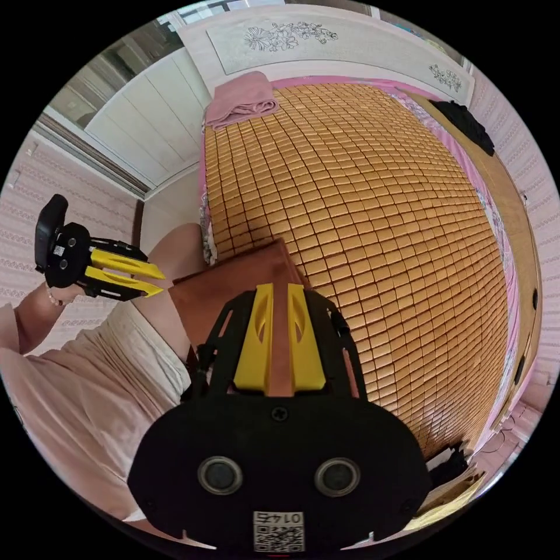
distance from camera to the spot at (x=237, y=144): 328 mm
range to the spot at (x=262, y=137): 317 mm
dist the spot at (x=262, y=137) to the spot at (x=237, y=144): 68 mm
